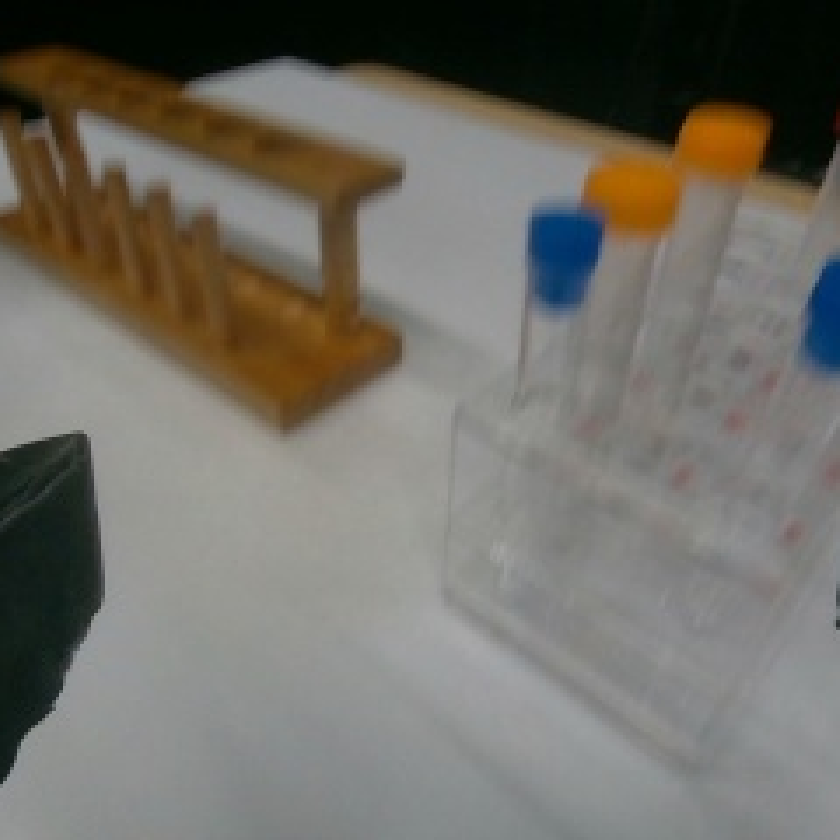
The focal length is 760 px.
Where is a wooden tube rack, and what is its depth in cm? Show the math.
Position in the image: (281, 341)
Endpoints: (152, 336), (234, 113)
Apparent size = √((234 − 152)² + (336 − 113)²) = 238 px
True size ≈ 9.7 cm
Depth = focal length × true size / apparent size = 760 × 9.7 / 238 = 31.0 cm
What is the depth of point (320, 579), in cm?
23.3
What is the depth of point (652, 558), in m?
0.162
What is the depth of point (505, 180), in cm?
47.6
